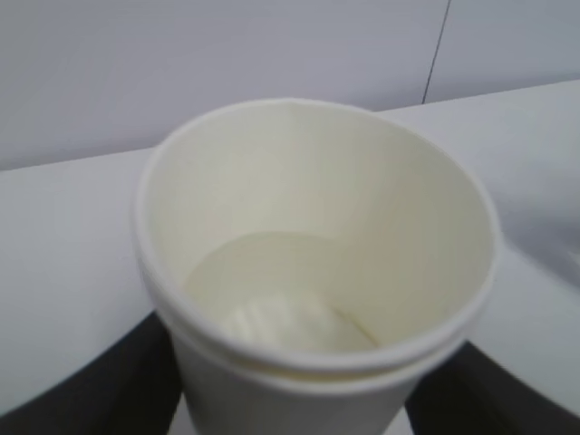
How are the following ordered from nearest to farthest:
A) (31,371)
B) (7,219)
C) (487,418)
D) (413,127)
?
1. (487,418)
2. (31,371)
3. (7,219)
4. (413,127)

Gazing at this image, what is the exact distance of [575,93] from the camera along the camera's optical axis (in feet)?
1.639

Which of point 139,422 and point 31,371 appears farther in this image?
point 31,371

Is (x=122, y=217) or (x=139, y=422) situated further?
(x=122, y=217)

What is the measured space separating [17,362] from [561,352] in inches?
8.86

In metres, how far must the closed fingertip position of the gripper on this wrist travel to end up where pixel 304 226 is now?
0.026

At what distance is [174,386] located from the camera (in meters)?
0.106

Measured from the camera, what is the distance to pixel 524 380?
18.5 centimetres

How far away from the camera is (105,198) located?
26.1cm

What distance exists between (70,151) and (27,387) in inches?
7.15

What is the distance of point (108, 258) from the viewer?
0.724ft

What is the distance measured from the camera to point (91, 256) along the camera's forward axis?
221 millimetres

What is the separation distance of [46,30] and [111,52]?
0.037m

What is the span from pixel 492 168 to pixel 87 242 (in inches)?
11.07

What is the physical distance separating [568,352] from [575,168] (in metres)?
0.202

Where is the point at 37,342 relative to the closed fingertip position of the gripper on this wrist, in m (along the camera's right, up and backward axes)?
(-0.103, -0.024, -0.058)

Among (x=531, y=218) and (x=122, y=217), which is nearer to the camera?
(x=122, y=217)

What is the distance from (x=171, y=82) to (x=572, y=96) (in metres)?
0.429

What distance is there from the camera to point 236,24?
0.314 m

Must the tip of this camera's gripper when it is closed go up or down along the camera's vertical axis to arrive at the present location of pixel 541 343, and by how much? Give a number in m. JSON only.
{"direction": "down", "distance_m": 0.031}

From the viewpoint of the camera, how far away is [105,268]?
0.704 feet

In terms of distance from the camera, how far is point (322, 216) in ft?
0.408

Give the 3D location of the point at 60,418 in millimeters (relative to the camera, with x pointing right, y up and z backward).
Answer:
(-34, -32, -67)

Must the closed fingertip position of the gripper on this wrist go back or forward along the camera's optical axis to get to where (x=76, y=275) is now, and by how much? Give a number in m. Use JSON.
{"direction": "forward", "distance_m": 0.089}

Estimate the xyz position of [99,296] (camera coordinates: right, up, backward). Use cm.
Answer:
(-8.5, -4.2, -20.0)

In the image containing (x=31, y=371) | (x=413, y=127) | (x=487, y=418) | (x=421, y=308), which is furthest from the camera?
(x=413, y=127)

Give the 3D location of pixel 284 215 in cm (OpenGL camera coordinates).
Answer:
(-0.2, -0.4, -12.4)
